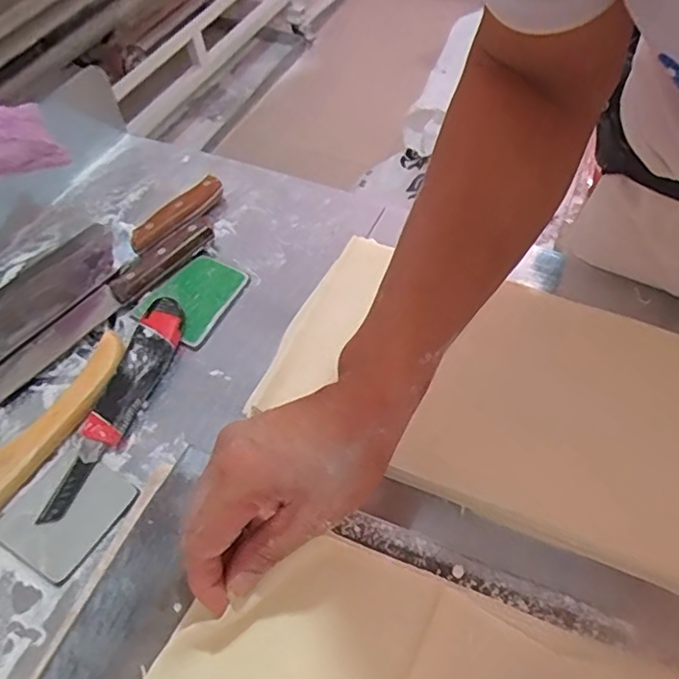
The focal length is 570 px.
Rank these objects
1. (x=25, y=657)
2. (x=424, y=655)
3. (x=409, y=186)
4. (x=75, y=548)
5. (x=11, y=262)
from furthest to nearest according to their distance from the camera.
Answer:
(x=409, y=186), (x=11, y=262), (x=75, y=548), (x=25, y=657), (x=424, y=655)

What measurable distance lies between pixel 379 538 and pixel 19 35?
1.694 m

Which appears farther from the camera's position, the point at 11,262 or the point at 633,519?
the point at 11,262

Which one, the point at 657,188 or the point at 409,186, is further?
the point at 409,186

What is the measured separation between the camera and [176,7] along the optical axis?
247.1cm

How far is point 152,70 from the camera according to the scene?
2064 mm

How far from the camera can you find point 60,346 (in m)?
0.548

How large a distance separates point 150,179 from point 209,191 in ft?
0.310

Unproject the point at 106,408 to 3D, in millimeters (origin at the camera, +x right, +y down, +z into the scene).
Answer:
(-192, 59, 491)

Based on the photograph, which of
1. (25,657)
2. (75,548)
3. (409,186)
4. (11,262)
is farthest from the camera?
(409,186)

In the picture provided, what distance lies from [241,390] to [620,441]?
0.325 meters

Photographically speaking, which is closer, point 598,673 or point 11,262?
point 598,673

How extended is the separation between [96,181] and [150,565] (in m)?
0.501

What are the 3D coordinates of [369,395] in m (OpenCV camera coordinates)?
(0.018, 0.032, 0.314)

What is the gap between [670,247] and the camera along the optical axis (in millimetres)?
482

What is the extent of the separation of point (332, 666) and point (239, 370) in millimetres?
269

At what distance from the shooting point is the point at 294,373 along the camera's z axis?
48.7 cm

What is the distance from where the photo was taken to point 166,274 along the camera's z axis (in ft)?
1.944

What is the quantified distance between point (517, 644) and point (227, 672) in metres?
0.171

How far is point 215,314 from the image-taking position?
56.4cm

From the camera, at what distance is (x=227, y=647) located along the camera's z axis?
0.342 m

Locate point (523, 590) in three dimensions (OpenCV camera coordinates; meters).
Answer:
(0.123, 0.168, 0.364)

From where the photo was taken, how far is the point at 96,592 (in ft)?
1.228
